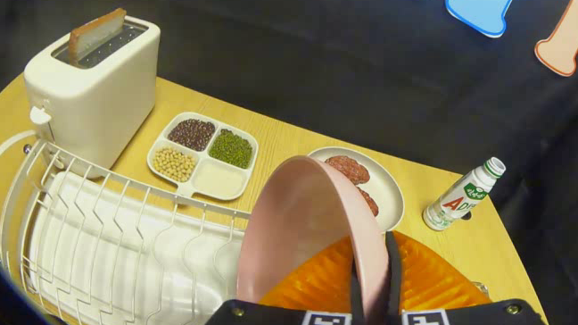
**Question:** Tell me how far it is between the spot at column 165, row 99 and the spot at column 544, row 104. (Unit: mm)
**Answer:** 897 mm.

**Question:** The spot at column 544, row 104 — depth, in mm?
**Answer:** 519 mm.

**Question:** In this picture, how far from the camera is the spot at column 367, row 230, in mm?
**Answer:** 120 mm.

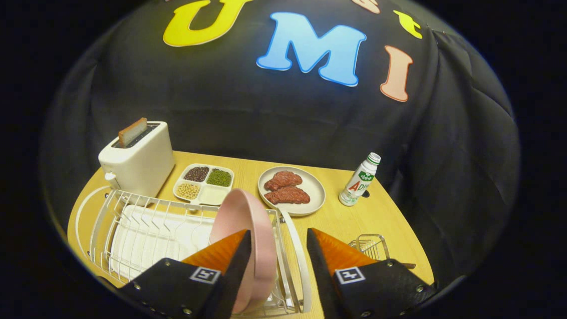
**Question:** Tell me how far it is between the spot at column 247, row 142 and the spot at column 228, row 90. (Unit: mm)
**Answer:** 223 mm.

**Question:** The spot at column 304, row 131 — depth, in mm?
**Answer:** 583 mm.

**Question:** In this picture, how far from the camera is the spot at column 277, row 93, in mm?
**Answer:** 497 mm.

